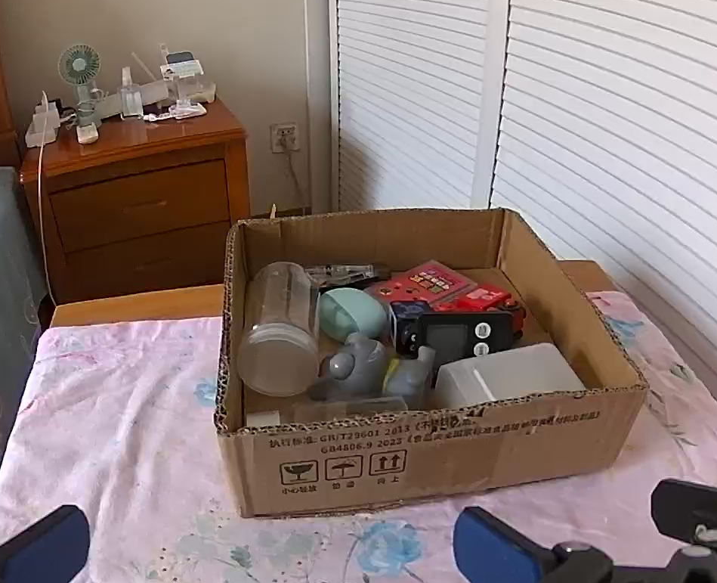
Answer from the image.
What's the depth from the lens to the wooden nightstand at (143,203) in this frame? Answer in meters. 1.108
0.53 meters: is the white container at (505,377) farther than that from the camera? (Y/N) N.
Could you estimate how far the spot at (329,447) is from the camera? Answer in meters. 0.277
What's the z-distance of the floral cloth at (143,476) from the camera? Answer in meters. 0.326
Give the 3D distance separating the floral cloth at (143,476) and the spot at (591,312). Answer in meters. 0.319
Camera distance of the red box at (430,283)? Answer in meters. 0.480
